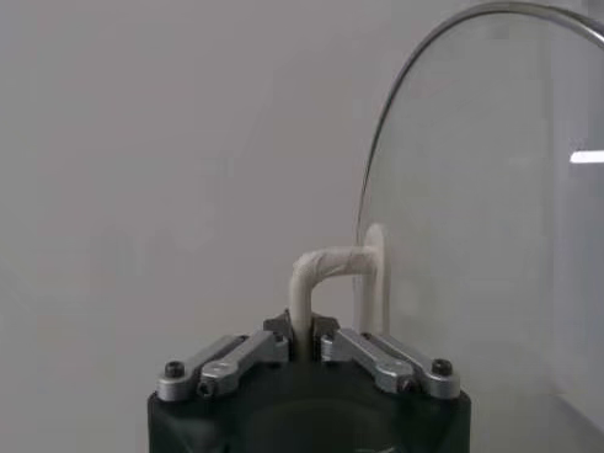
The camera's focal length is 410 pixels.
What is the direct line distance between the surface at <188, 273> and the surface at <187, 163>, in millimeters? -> 157 mm
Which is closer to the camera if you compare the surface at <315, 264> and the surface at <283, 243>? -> The surface at <315, 264>
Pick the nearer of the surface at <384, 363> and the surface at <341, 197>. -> The surface at <384, 363>
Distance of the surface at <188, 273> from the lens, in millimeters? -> 570 mm
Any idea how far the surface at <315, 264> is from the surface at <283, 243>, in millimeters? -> 351 mm
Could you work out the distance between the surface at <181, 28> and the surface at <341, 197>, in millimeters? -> 322 mm
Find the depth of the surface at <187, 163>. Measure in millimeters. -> 563 mm
